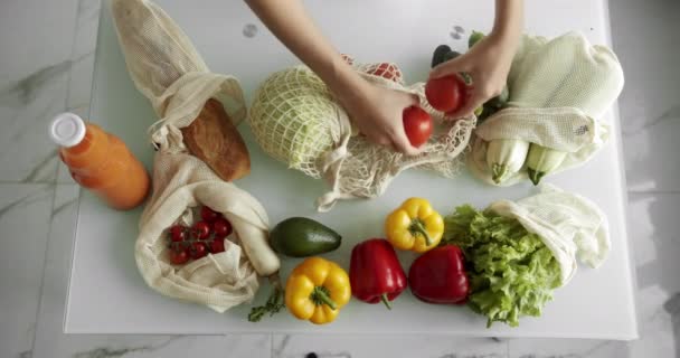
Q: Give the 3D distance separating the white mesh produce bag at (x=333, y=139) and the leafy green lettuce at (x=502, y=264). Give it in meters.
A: 0.302
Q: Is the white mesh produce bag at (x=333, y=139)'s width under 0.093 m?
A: no
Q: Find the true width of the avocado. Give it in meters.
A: 0.057
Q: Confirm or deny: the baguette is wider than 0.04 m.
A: yes
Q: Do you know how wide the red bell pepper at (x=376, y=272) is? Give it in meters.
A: 0.078
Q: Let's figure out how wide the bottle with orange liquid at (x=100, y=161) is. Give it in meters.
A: 0.082
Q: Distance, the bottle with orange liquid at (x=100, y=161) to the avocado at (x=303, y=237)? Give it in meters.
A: 0.301
